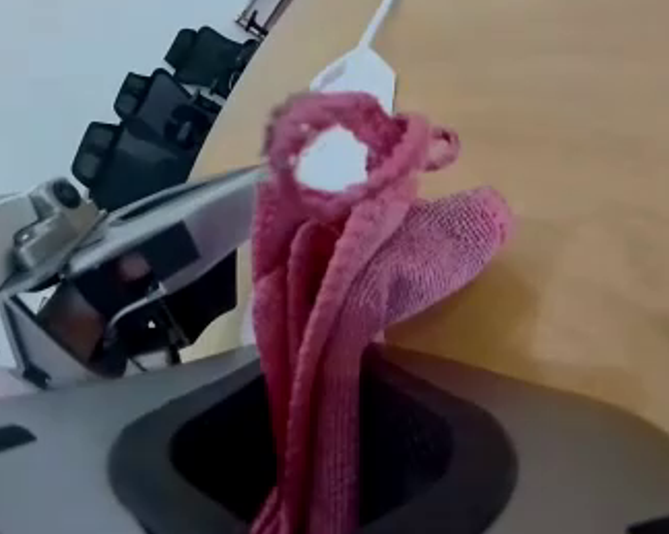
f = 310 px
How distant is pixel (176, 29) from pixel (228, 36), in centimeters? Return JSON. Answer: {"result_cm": 39}
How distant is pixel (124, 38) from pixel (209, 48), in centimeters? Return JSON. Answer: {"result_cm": 62}
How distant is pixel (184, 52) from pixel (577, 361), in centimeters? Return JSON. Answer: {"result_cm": 253}
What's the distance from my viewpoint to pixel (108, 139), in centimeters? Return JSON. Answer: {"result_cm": 122}
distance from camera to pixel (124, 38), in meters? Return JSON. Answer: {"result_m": 1.51}
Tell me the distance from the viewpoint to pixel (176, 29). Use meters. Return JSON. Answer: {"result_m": 1.66}
